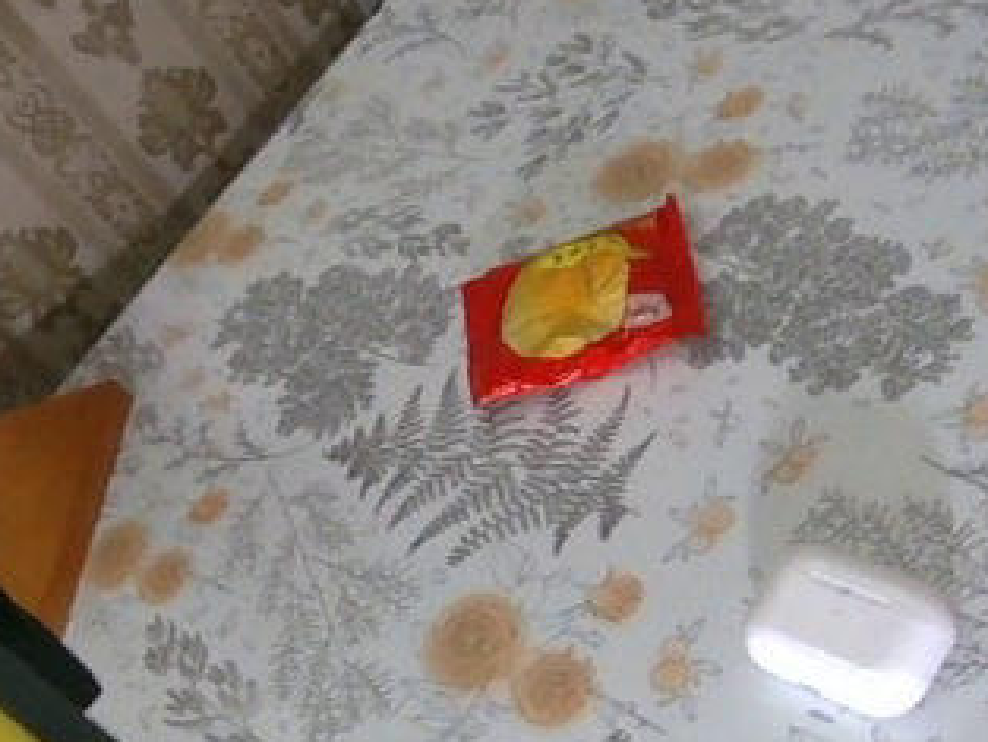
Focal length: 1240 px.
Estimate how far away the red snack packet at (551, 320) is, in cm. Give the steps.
Real size ~ 9.9 cm
Opposite edges: (473, 352), (692, 263)
Size in pixels = sqrt((692 - 473)**2 + (352 - 263)**2) = 236 px
Distance from the camera = focal length * real size / size in pixels = 1240 * 9.9 / 236 = 52.0 cm
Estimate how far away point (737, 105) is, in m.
0.561
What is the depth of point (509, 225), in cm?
59.4
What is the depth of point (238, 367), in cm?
63.8
